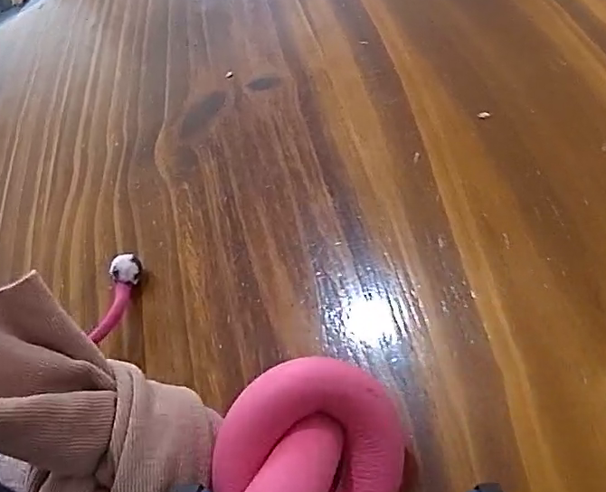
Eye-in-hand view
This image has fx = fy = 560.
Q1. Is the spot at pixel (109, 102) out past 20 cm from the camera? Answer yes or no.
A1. Yes

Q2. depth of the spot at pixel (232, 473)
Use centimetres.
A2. I'd say 11.5 cm.

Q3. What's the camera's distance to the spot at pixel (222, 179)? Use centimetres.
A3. It's about 22.0 cm away.

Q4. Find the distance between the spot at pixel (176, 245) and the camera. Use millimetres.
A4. 208 mm.

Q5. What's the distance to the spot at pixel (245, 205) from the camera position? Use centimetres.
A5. I'd say 20.7 cm.

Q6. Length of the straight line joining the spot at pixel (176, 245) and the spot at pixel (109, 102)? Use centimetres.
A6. My estimate is 12.7 cm.

